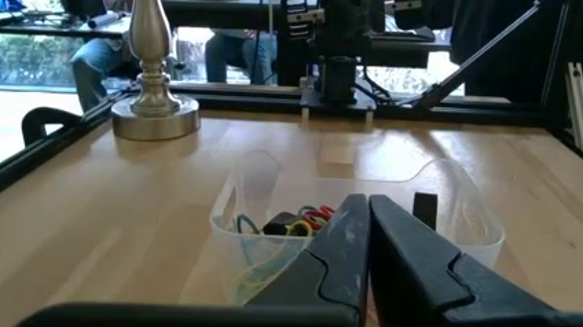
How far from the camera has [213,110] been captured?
0.752 m

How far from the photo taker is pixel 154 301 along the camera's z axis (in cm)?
34.0

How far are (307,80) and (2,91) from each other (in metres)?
3.163

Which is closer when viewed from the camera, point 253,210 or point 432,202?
point 432,202

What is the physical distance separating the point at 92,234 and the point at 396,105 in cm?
50.3

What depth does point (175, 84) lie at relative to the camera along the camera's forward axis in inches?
31.51

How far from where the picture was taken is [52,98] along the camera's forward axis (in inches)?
119.29

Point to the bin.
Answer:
[244, 205]

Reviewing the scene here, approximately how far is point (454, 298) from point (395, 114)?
700 millimetres

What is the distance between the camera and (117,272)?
369 mm

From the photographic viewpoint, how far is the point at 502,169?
565mm

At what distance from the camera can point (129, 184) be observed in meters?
0.508

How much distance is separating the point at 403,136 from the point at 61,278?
0.483 meters

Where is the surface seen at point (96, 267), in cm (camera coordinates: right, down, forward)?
(-15.8, 8.4, 37.4)

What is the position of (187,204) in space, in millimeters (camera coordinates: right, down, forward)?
(-108, 42, 472)

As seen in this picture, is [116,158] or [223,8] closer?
[116,158]

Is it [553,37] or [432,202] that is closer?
[432,202]

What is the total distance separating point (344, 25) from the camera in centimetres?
53.1
